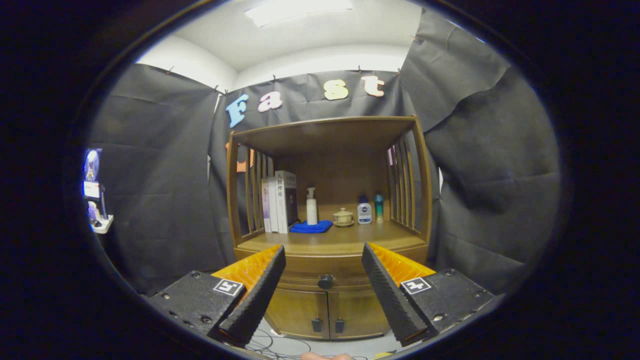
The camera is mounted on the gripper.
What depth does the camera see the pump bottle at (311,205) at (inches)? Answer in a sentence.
The photo places the pump bottle at (311,205) at a depth of 26.0 inches.
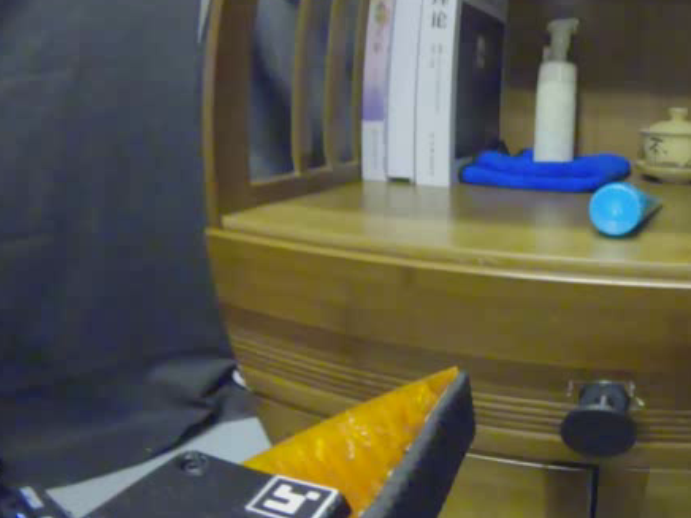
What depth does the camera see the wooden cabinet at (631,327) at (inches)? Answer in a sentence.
The photo places the wooden cabinet at (631,327) at a depth of 8.6 inches.
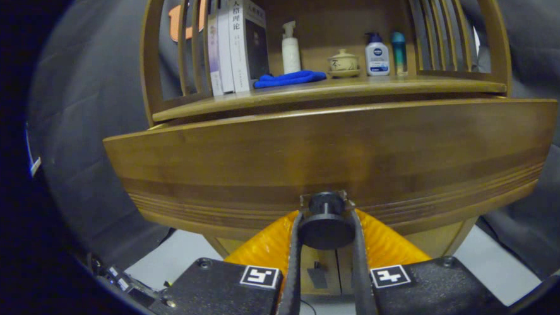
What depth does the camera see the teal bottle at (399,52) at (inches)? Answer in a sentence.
The photo places the teal bottle at (399,52) at a depth of 15.1 inches.
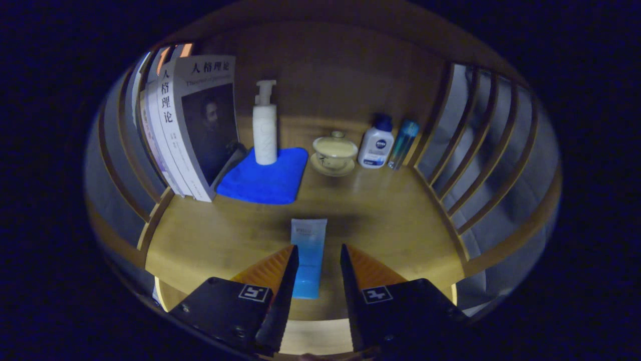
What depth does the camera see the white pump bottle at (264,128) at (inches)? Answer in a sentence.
The photo places the white pump bottle at (264,128) at a depth of 8.4 inches.
